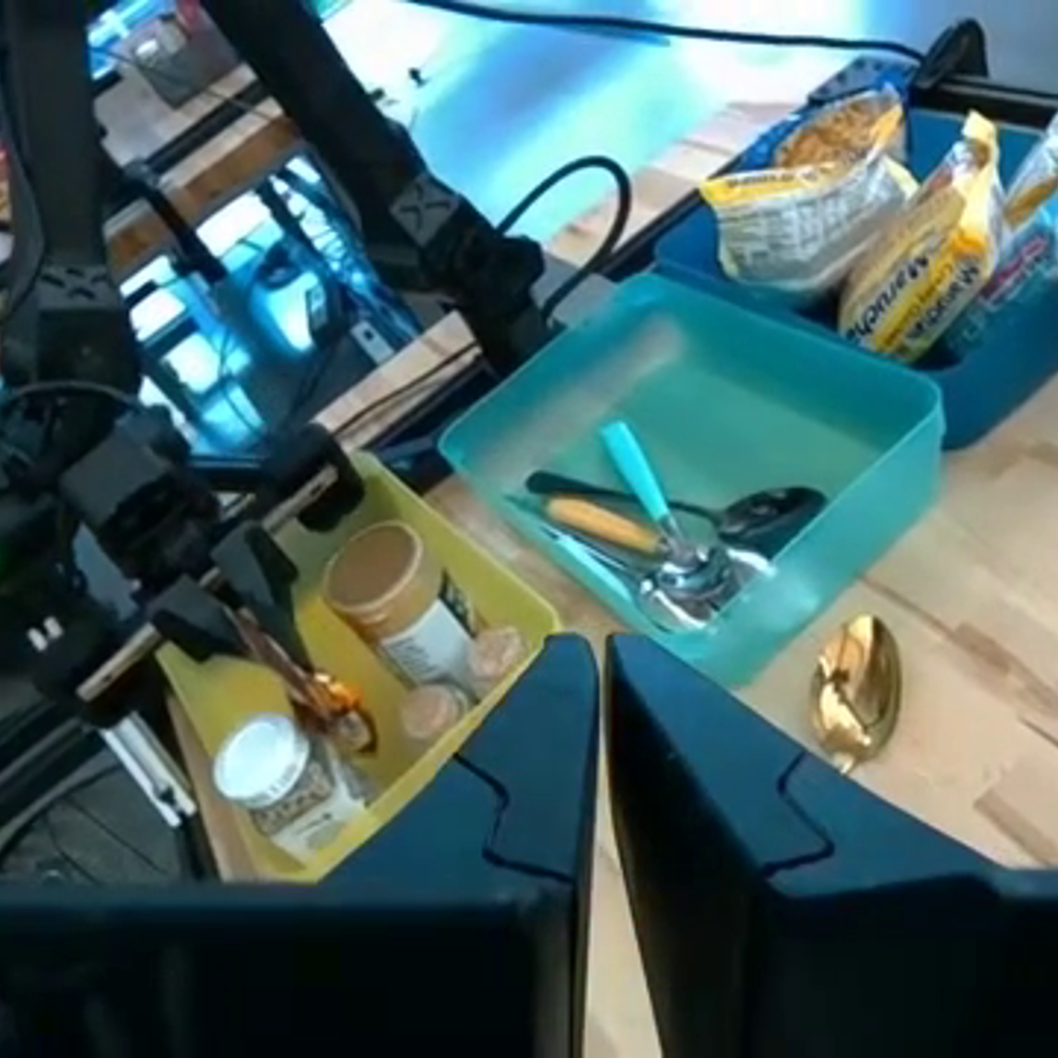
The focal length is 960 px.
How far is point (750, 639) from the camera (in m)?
0.467
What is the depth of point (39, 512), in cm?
48.7
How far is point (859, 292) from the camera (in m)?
0.559
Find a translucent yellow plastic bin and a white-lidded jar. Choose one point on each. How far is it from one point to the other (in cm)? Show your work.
Translucent yellow plastic bin: at (224, 689), depth ~ 60.3 cm
White-lidded jar: at (289, 783), depth ~ 43.2 cm
Difference in the image plane ~ 8.3 cm
Depth difference = 60.3 - 43.2 = 17.1 cm
Straight-line distance = sqrt(difference in the image plane**2 + depth difference**2) = sqrt(8.3**2 + 17.1**2) = 19.0 cm
